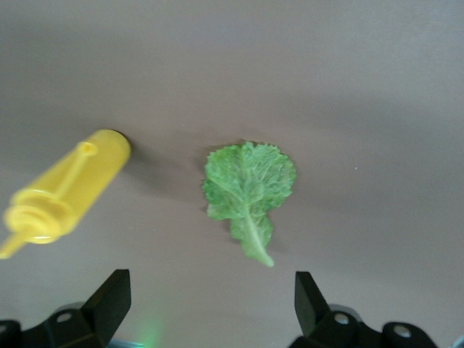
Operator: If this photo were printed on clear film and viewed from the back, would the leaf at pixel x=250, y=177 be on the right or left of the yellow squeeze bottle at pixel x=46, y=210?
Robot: left
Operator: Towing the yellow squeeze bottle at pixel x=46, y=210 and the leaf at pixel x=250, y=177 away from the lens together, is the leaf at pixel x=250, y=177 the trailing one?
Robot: no
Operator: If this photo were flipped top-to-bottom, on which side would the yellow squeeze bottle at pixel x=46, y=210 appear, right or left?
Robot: left
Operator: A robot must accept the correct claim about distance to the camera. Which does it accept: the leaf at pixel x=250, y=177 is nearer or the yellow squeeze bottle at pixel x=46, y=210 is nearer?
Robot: the yellow squeeze bottle is nearer
